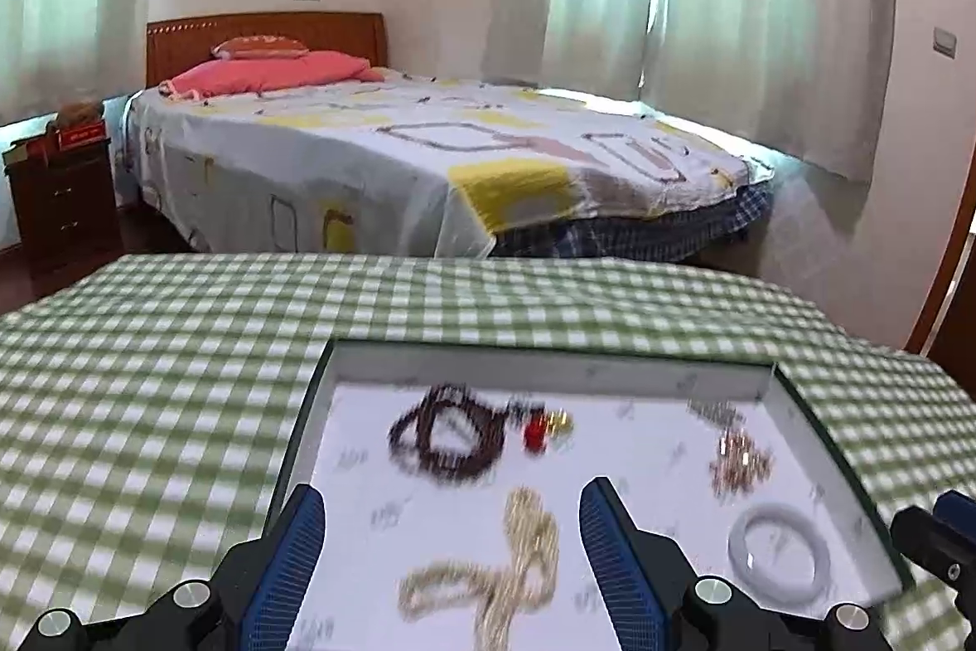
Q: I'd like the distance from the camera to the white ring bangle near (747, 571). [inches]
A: Looks like 8.7 inches.
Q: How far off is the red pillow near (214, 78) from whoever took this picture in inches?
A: The depth is 64.7 inches.
